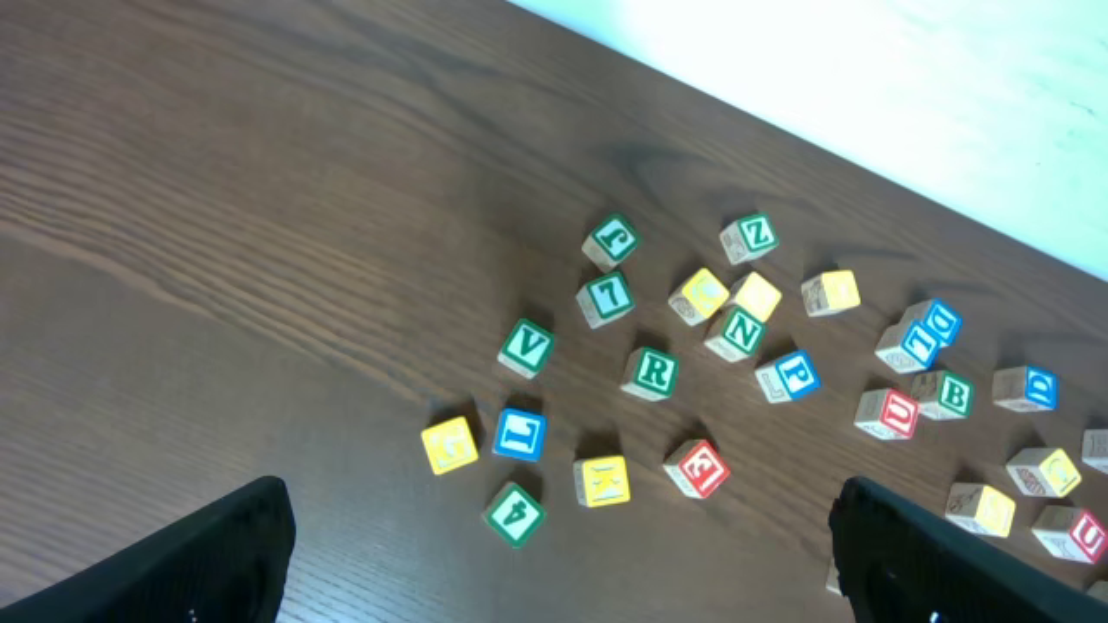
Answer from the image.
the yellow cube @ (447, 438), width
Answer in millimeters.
about 30 mm
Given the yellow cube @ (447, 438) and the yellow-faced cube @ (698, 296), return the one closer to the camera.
the yellow cube
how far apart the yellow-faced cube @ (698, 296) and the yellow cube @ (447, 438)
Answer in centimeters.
about 21.1 cm
